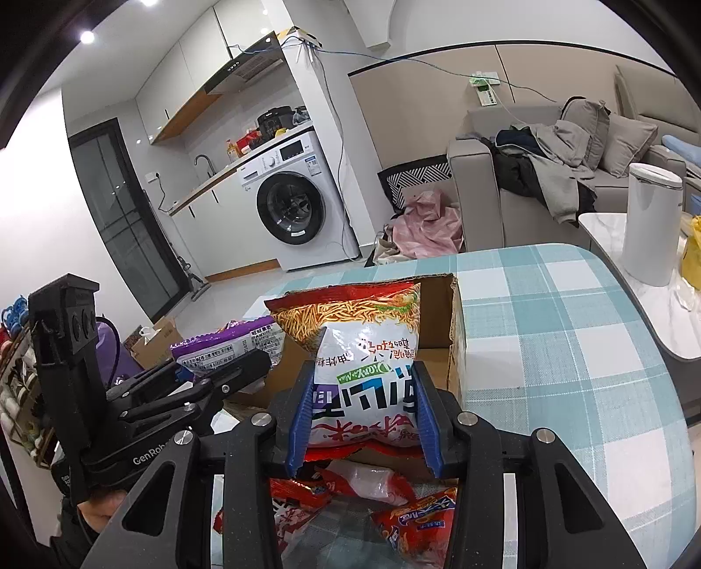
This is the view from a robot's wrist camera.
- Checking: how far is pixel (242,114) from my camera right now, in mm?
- 2208 millimetres
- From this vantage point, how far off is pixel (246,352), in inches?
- 7.5 inches
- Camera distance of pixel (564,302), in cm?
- 31.1 centimetres
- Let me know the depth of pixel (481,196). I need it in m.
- 1.225 metres
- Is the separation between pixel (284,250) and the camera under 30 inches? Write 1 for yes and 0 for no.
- 0
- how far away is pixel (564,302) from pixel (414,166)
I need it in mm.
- 2196 millimetres
